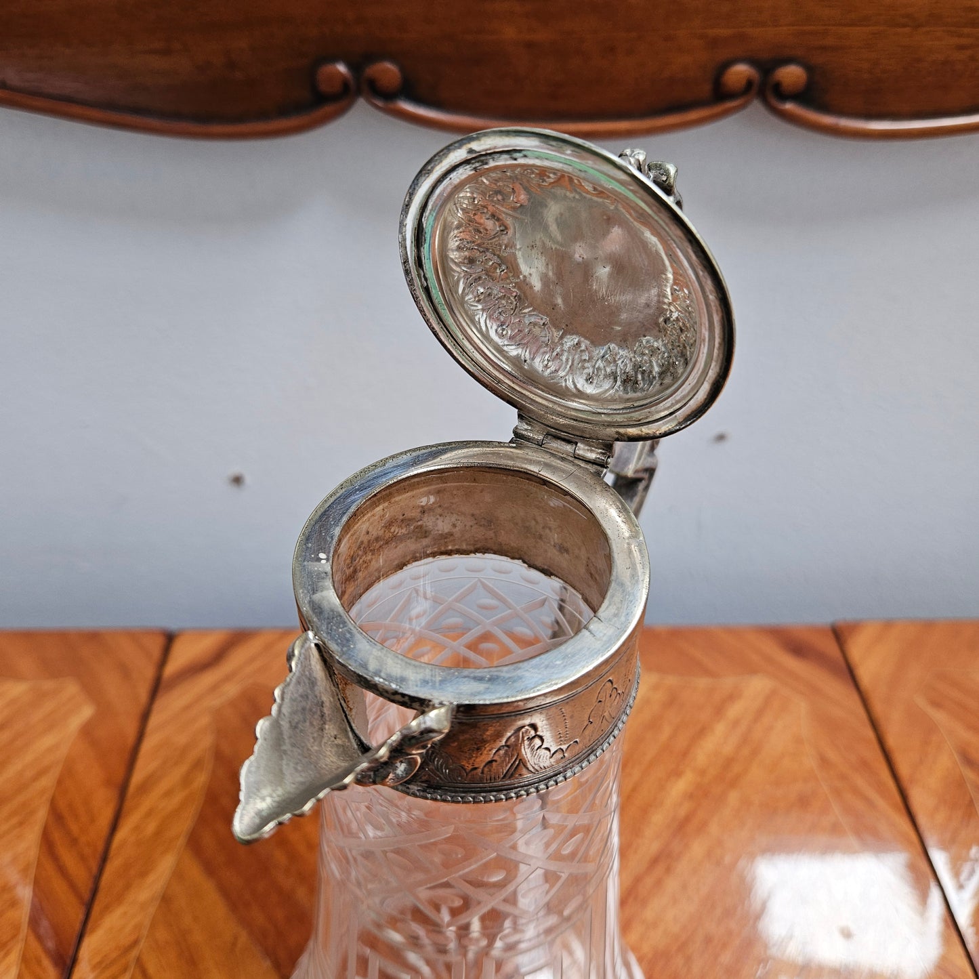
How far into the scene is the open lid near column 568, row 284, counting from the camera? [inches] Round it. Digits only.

13

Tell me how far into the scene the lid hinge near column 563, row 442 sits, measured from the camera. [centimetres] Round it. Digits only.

35

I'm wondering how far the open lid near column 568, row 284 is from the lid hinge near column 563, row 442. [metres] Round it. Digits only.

0.04

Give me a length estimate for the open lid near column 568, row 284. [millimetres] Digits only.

81

